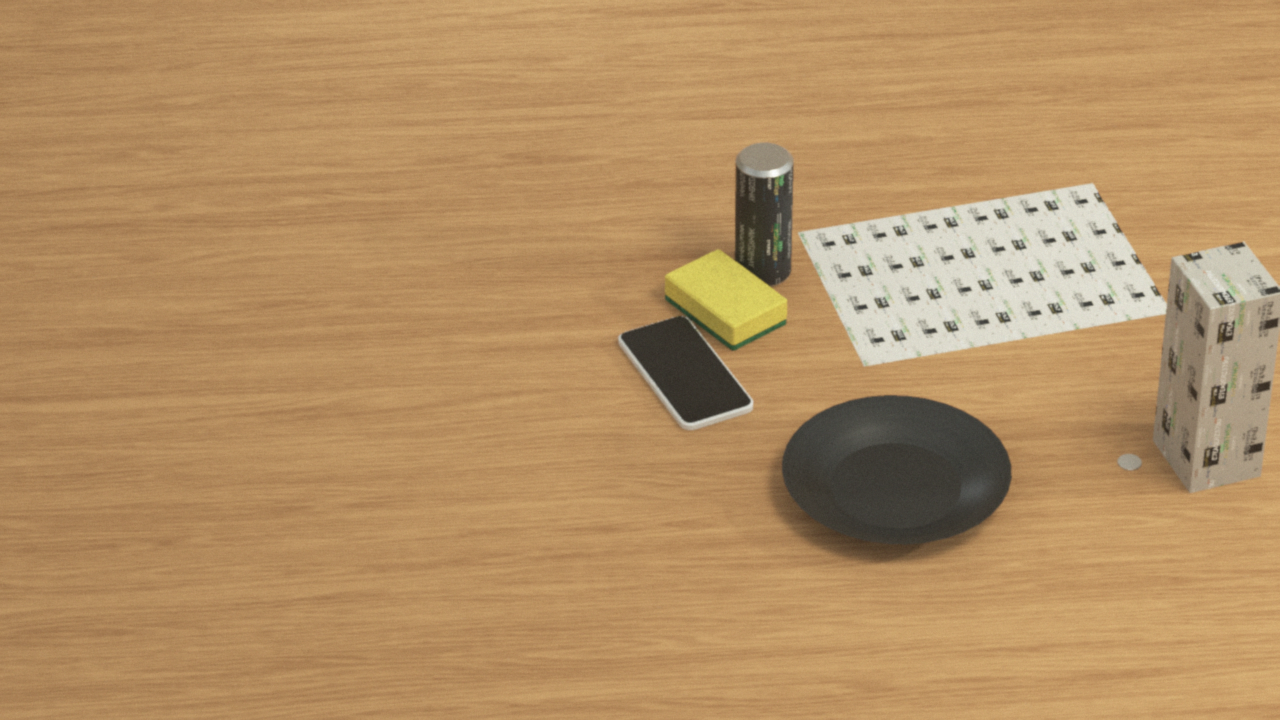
Planning a pinch grasp on the plate located at (896, 469): how wide is it? Answer: 0.20 m
Please determine how far apart the sheet of paper located at (981, 274) and the plate located at (896, 469) are. Answer: 0.30 m
The coin located at (1129, 462) to the phone located at (685, 373), how far? Answer: 0.41 m
